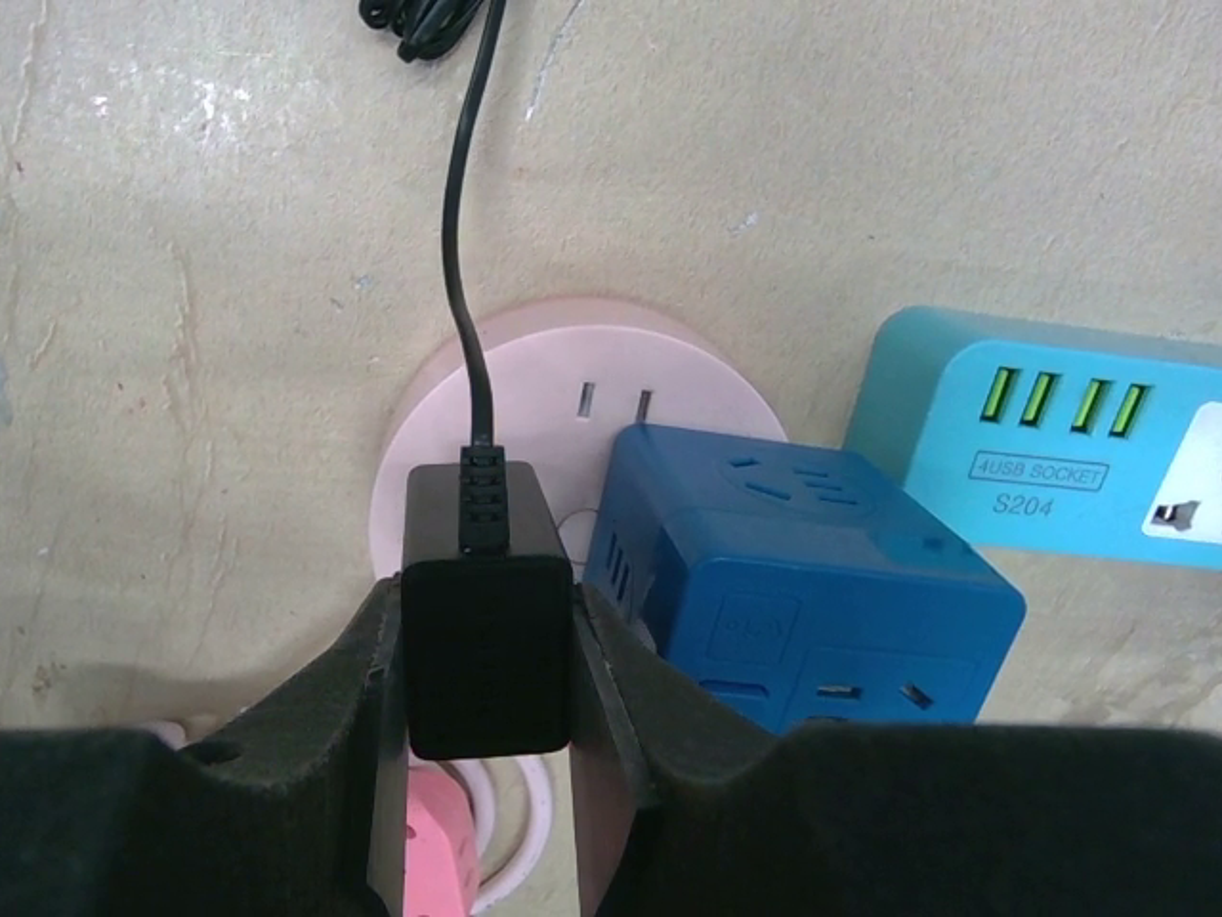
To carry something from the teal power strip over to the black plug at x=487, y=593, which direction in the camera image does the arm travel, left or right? Left
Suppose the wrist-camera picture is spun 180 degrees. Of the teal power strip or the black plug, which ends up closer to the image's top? The black plug
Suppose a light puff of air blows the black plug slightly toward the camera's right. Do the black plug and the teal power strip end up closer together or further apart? Closer together
